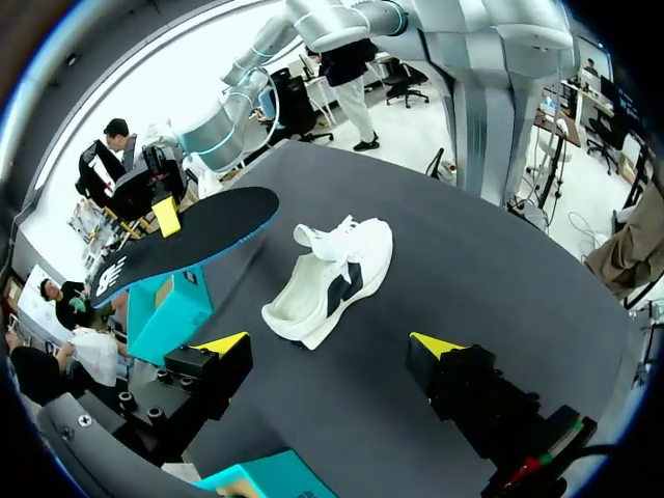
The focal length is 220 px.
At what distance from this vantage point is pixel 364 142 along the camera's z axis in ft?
6.689

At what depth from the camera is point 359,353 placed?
34.7 centimetres

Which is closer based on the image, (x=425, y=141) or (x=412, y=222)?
(x=412, y=222)

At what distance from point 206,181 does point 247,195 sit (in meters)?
2.695

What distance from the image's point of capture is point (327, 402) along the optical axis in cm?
31.3

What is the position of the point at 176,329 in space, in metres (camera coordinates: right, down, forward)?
(-0.414, 0.203, 0.460)

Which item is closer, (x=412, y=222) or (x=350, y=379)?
(x=350, y=379)

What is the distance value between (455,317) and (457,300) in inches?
1.28

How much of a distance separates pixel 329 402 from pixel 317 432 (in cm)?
6.3

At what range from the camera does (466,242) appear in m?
0.382

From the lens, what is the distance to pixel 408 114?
2.307 m

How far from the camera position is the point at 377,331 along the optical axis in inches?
14.11

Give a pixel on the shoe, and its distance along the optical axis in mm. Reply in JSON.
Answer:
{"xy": [332, 281], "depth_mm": 345}

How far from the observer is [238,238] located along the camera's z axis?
185 mm

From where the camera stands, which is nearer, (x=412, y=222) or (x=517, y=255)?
(x=517, y=255)

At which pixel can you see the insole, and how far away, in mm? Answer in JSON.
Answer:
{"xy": [182, 241], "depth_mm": 176}

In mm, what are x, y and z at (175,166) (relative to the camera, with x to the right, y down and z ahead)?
(-211, -120, 227)

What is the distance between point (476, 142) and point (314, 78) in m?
3.000

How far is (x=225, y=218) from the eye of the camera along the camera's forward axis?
199mm
